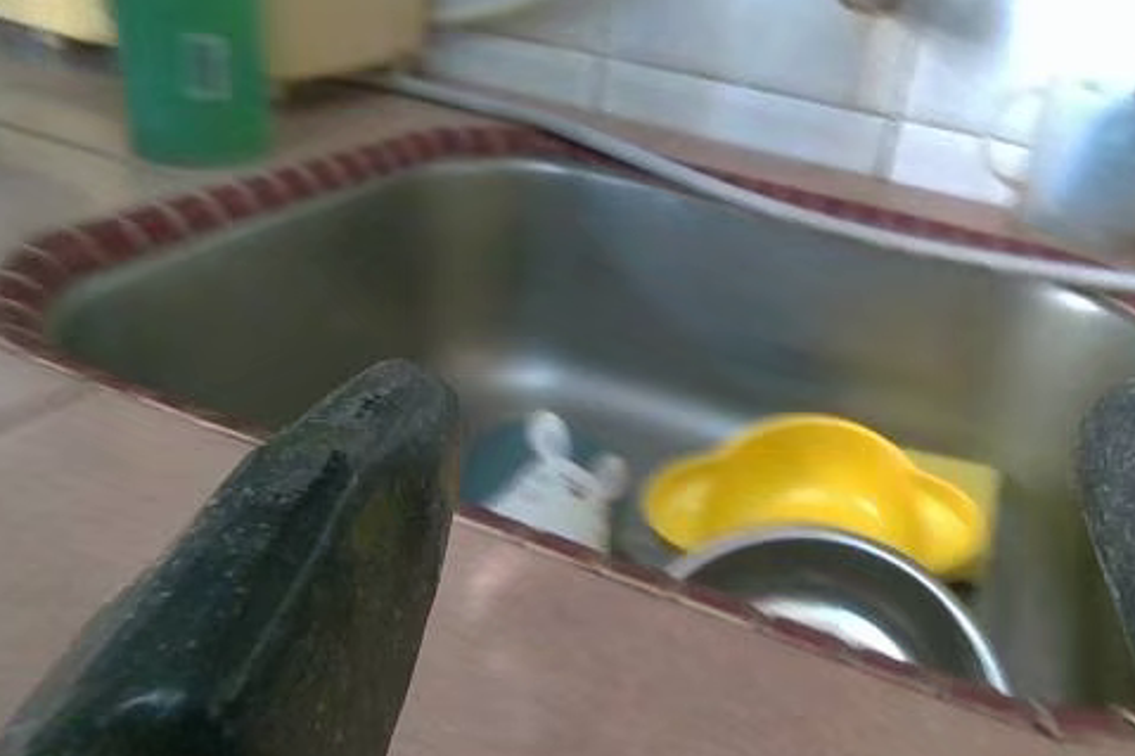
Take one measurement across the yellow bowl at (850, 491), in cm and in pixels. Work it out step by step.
Physical span ≈ 14.6 cm
Edge pixels: (659, 472), (977, 504)
Span in the image = √((977 - 659)² + (504 - 472)²) = 320 px
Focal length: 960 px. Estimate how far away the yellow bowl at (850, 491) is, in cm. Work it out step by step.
Distance = focal length × physical span / span in the image = 960 × 14.6 / 320 = 43.8 cm
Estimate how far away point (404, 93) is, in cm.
59.6
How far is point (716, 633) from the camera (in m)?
0.20
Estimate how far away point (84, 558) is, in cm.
19.8
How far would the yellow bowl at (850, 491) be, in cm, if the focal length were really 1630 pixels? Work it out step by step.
Distance = focal length × physical span / span in the image = 1630 × 14.6 / 320 = 74.4 cm
